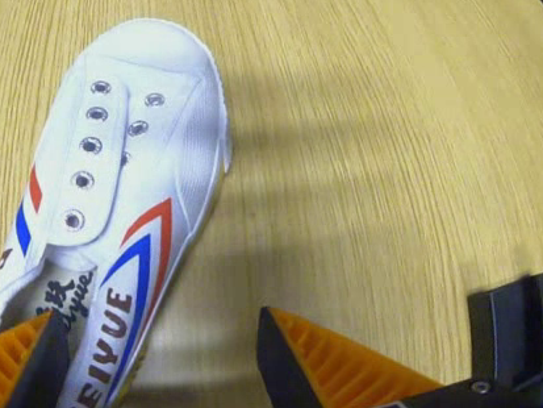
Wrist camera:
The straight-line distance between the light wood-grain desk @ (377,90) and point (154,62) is 0.137 metres.
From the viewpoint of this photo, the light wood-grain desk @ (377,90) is 0.250 metres away.
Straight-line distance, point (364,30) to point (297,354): 0.238 metres.
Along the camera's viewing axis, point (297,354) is 0.121 metres out.
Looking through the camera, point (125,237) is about 0.153 metres away.
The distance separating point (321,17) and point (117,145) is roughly 0.184 metres.
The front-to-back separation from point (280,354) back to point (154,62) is 0.051 metres.
